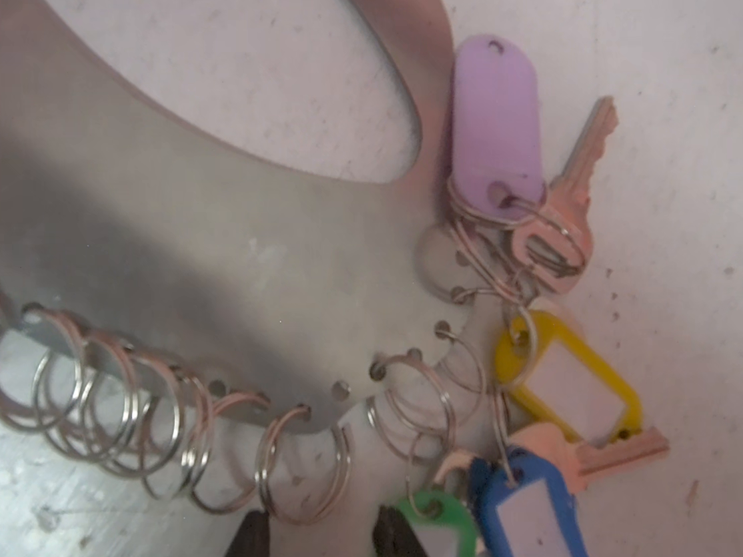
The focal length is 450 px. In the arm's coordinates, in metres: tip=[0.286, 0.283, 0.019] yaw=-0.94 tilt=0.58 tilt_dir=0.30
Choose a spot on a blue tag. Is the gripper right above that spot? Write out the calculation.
Blue tag: at (527, 519)
Where the gripper would land: (304, 517)
Error right in the picture ~ 0.055 m
Error up in the picture ~ -0.004 m
Picture right, in the arm's axes = (cos(yaw), sin(yaw)) = (cos(-0.94), sin(-0.94)) = (0.590, -0.808)
Picture up, in the arm's axes = (-sin(yaw), cos(yaw)) = (0.808, 0.590)
Move = error right * picture right + error up * picture up = 0.055 * (0.590, -0.808) + (-0.004) * (0.808, 0.590) = (0.029, -0.047) m
New position = tip + move = (0.286, 0.283) + (0.029, -0.047) = (0.315, 0.236) m
Distance to move = sqrt(0.029**2 + (-0.047)**2) = 0.055 m
Lined up (within 0.02 m)? 0.055 >= 0.02, so no
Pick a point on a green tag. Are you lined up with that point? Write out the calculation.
Green tag: at (447, 527)
Where the gripper would land: (304, 517)
Error right in the picture ~ 0.034 m
Error up in the picture ~ -0.004 m
Picture right, in the arm's axes = (cos(yaw), sin(yaw)) = (cos(-0.94), sin(-0.94)) = (0.590, -0.808)
Picture up, in the arm's axes = (-sin(yaw), cos(yaw)) = (0.808, 0.590)
Move = error right * picture right + error up * picture up = 0.034 * (0.590, -0.808) + (-0.004) * (0.808, 0.590) = (0.017, -0.030) m
New position = tip + move = (0.286, 0.283) + (0.017, -0.030) = (0.303, 0.253) m
Distance to move = sqrt(0.017**2 + (-0.030)**2) = 0.034 m
Lined up (within 0.02 m)? 0.034 >= 0.02, so no
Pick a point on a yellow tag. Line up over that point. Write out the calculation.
Yellow tag: at (571, 391)
Where the gripper would land: (304, 517)
Error right in the picture ~ 0.073 m
Error up in the picture ~ 0.024 m
Picture right, in the arm's axes = (cos(yaw), sin(yaw)) = (cos(-0.94), sin(-0.94)) = (0.590, -0.808)
Picture up, in the arm's axes = (-sin(yaw), cos(yaw)) = (0.808, 0.590)
Move = error right * picture right + error up * picture up = 0.073 * (0.590, -0.808) + 0.024 * (0.808, 0.590) = (0.062, -0.045) m
New position = tip + move = (0.286, 0.283) + (0.062, -0.045) = (0.348, 0.238) m
Distance to move = sqrt(0.062**2 + (-0.045)**2) = 0.077 m
Lined up to begin with (within 0.02 m)? 0.077 >= 0.02, so no
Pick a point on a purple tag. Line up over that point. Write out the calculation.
Purple tag: at (496, 152)
Where the gripper would land: (304, 517)
Error right in the picture ~ 0.050 m
Error up in the picture ~ 0.082 m
Picture right, in the arm's axes = (cos(yaw), sin(yaw)) = (cos(-0.94), sin(-0.94)) = (0.590, -0.808)
Picture up, in the arm's axes = (-sin(yaw), cos(yaw)) = (0.808, 0.590)
Move = error right * picture right + error up * picture up = 0.050 * (0.590, -0.808) + 0.082 * (0.808, 0.590) = (0.096, 0.008) m
New position = tip + move = (0.286, 0.283) + (0.096, 0.008) = (0.382, 0.291) m
Distance to move = sqrt(0.096**2 + 0.008**2) = 0.096 m
Lined up to begin with (within 0.02 m)? 0.096 >= 0.02, so no
